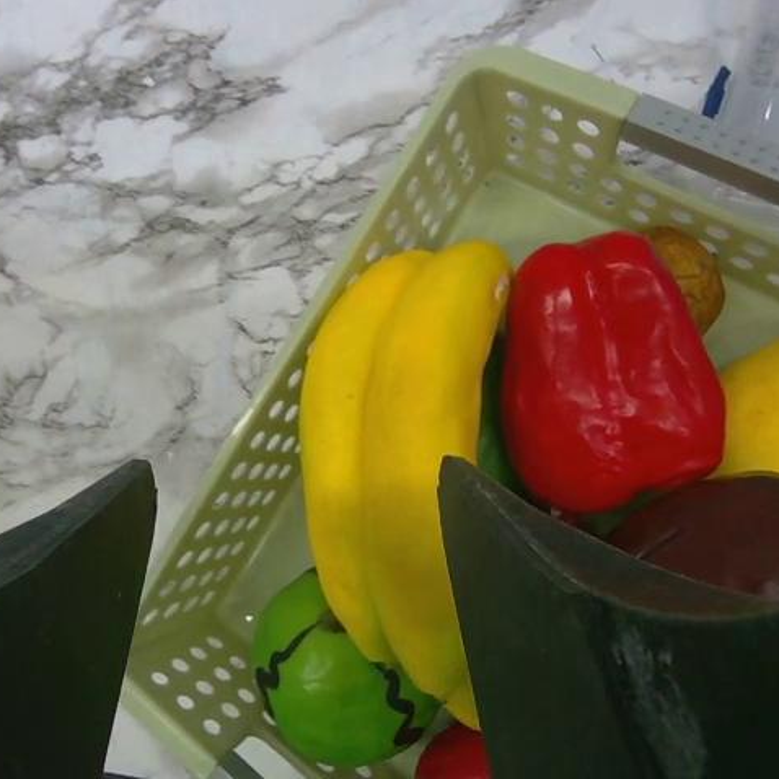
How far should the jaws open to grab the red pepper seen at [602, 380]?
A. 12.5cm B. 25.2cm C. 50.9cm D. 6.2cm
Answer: D
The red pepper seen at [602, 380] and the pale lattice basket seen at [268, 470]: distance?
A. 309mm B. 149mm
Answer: B
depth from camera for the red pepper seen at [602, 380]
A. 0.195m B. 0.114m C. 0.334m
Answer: A
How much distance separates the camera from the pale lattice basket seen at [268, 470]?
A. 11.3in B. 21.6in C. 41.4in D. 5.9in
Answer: A
